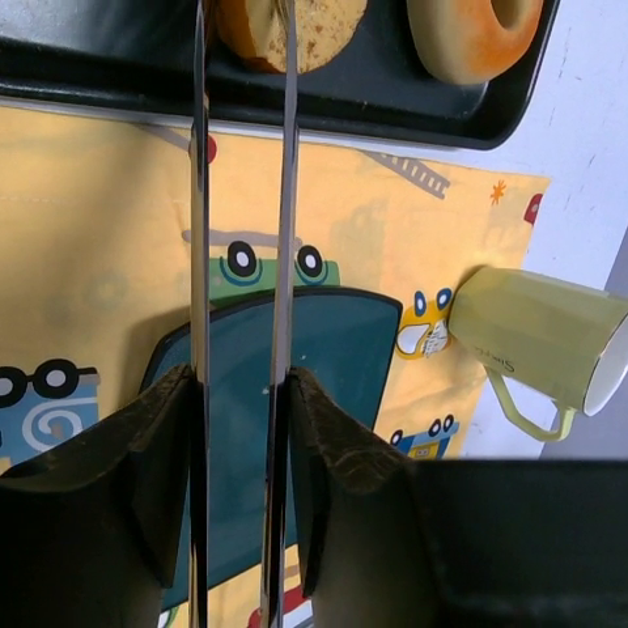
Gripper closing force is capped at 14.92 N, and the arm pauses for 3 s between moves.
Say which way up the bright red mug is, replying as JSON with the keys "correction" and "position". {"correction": "the mug is pale yellow-green, not bright red", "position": "lying on its side"}
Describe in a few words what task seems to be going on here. Probably moving food with a gripper
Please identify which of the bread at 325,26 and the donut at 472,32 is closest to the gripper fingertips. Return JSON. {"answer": "bread"}
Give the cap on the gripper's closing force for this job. The gripper's closing force is capped at 14.92 N.
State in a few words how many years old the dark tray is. Can't tell from the photo
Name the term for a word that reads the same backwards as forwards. A palindrome
